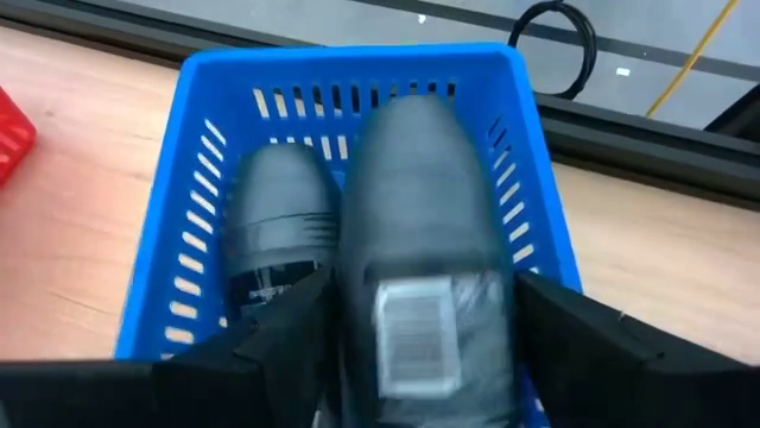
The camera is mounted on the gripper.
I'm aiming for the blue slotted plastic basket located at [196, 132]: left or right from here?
Left.
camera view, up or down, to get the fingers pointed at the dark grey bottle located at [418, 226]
Up.
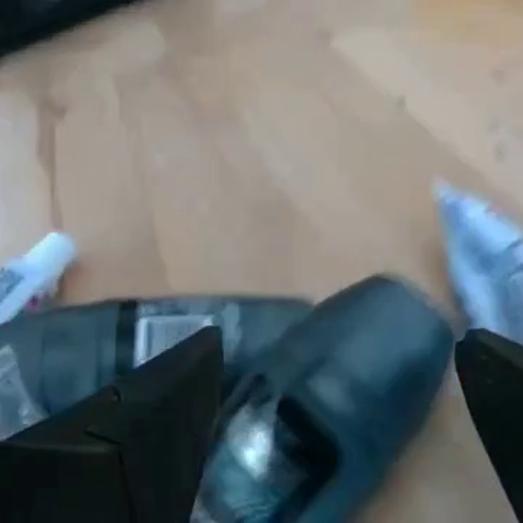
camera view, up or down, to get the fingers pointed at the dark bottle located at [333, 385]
Down.
